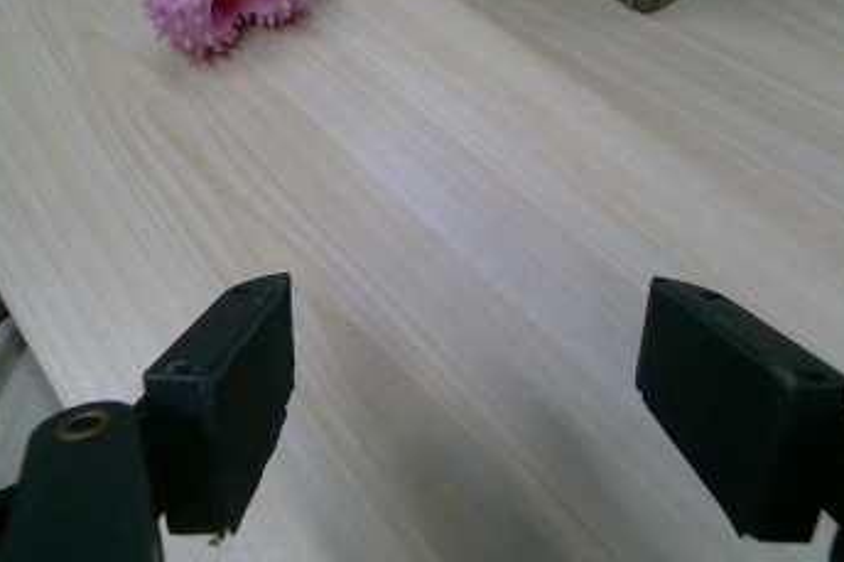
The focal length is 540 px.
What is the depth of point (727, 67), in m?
0.174
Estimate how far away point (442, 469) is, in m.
0.128
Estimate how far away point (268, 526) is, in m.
0.125
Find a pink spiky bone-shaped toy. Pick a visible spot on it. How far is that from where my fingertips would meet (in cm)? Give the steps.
Where the fingertips would meet: pixel (455, 298), depth: about 11.2 cm
Pink spiky bone-shaped toy: pixel (199, 3), depth: about 17.4 cm
Ahead = object depth - fingertip depth = 17.4 - 11.2 = 6.2 cm
Right of the fingertips: about -7.9 cm
Down from the fingertips: about -9.3 cm
Total distance = sqrt(ahead^2 + right^2 + down^2) = sqrt(6.2^2 + (-7.9)^2 + (-9.3)^2) = 13.7 cm
